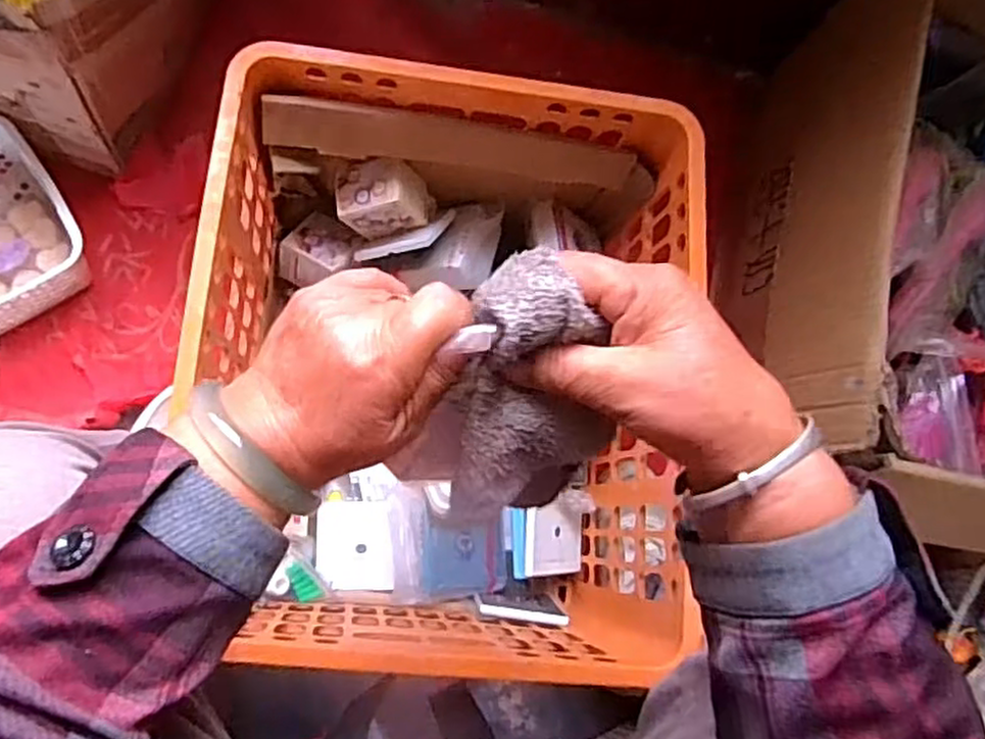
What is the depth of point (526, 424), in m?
0.306
